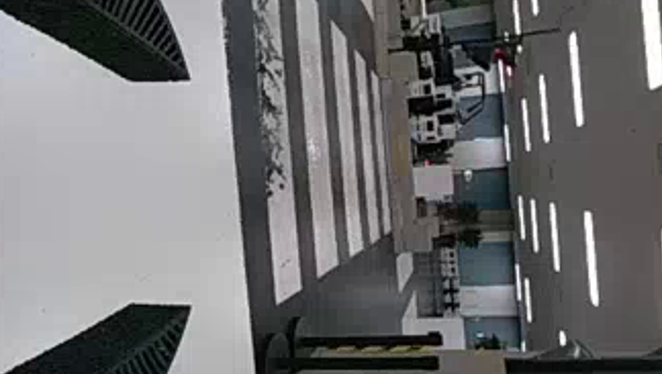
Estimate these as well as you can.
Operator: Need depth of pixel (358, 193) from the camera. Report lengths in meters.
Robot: Approx. 4.650 meters
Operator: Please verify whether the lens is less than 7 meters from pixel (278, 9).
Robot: Yes
